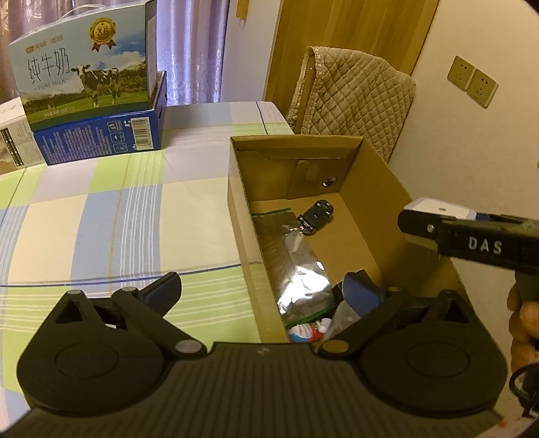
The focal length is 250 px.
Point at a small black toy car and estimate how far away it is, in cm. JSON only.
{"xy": [317, 216], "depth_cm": 39.5}
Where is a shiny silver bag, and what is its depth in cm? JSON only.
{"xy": [296, 270], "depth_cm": 28.1}
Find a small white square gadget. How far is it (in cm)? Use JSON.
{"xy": [438, 206], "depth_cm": 17.8}
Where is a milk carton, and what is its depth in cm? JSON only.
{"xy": [84, 64], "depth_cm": 28.7}
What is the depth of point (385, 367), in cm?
4.8
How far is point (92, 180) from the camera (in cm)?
39.9
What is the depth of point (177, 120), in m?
0.547
